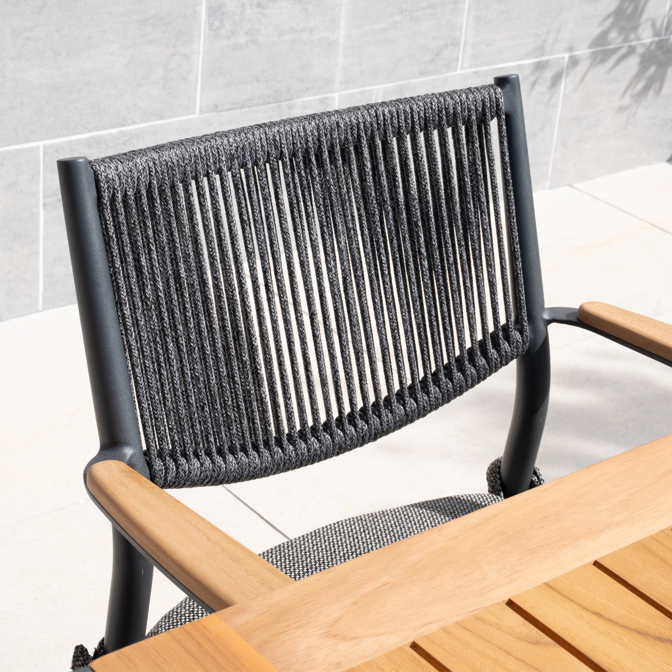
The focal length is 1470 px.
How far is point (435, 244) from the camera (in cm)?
156.8
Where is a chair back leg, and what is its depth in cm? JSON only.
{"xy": [535, 310], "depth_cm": 164.6}
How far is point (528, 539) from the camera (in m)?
1.25
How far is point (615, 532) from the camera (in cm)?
127.2
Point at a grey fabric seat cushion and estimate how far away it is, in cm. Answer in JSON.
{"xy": [346, 542], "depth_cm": 158.4}
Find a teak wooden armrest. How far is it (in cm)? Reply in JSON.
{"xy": [181, 538], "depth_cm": 130.6}
